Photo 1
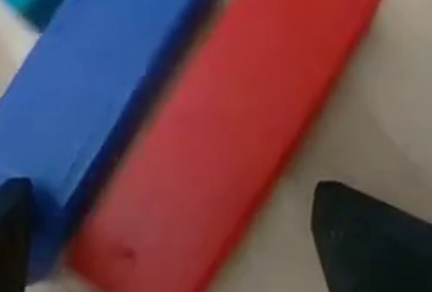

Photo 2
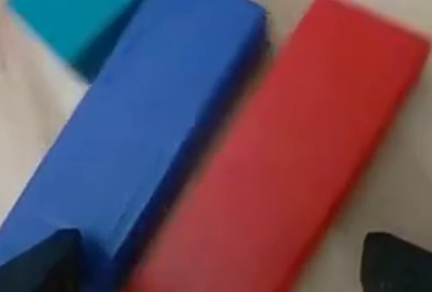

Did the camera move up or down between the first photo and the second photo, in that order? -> up
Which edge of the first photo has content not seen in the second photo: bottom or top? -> bottom
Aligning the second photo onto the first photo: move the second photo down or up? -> up
